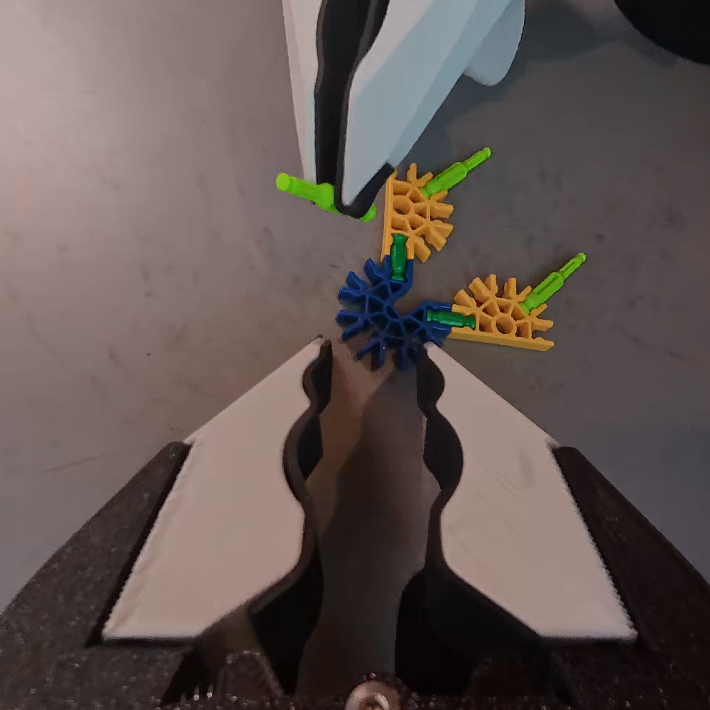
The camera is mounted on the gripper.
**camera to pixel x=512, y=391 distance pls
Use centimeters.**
17

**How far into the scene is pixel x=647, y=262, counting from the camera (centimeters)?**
19

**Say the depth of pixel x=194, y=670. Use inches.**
2

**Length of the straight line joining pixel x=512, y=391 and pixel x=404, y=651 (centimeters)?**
9

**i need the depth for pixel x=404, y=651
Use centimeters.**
13

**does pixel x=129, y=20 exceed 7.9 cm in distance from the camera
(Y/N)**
Y

